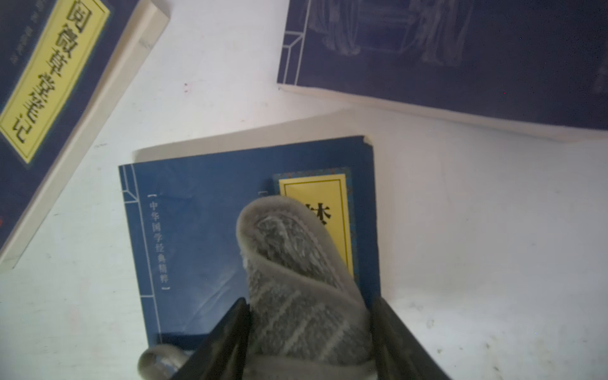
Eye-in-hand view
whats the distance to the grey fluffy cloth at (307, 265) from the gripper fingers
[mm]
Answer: From the fingertips, the distance to the grey fluffy cloth at (307, 265) comes to 21 millimetres.
